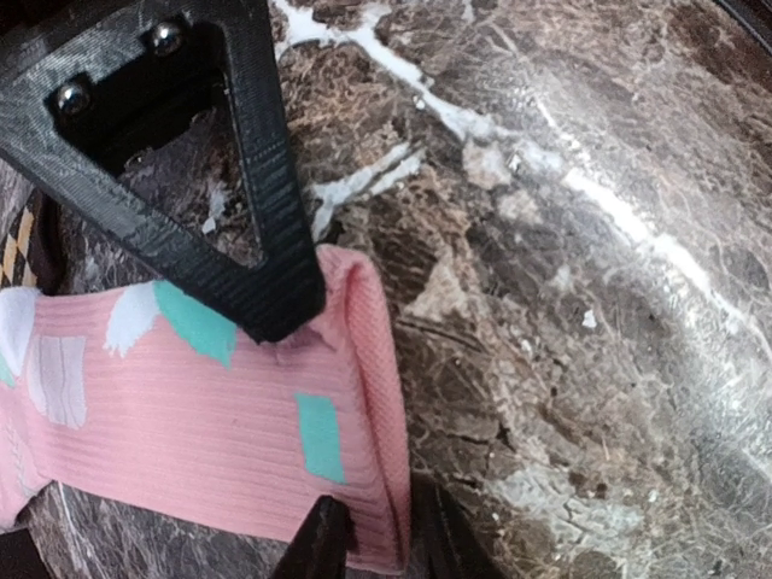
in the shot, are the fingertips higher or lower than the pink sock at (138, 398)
lower

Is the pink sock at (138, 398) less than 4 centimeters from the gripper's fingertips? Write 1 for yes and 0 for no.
0

